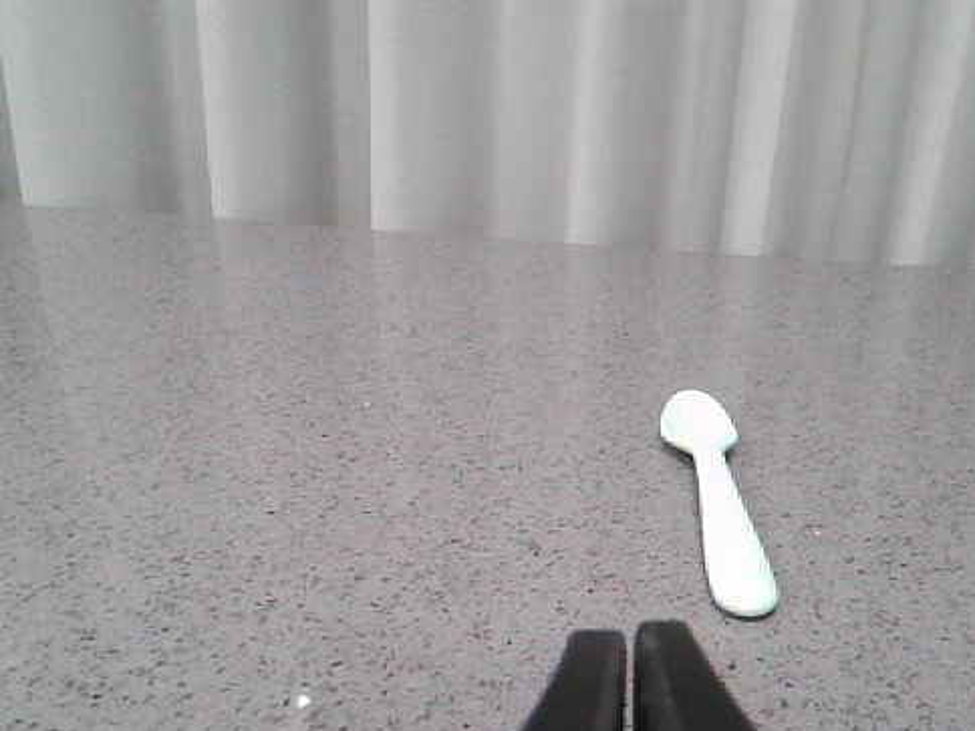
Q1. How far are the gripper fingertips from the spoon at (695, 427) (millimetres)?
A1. Approximately 315 mm.

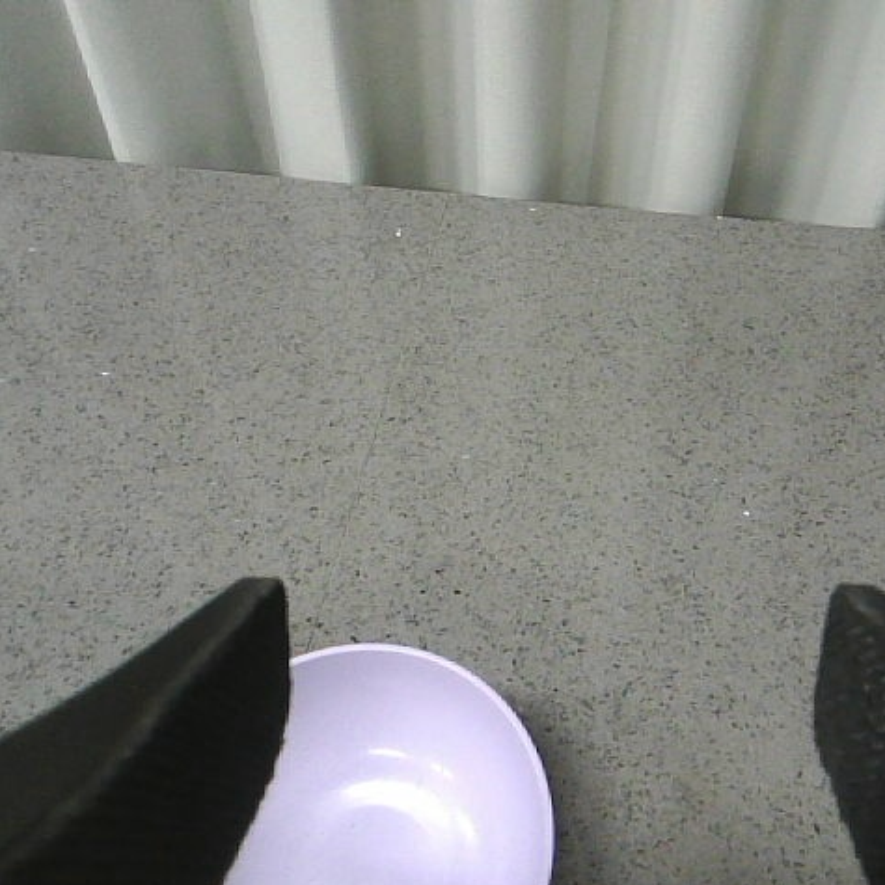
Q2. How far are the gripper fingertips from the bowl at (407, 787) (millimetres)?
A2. Approximately 263 mm.

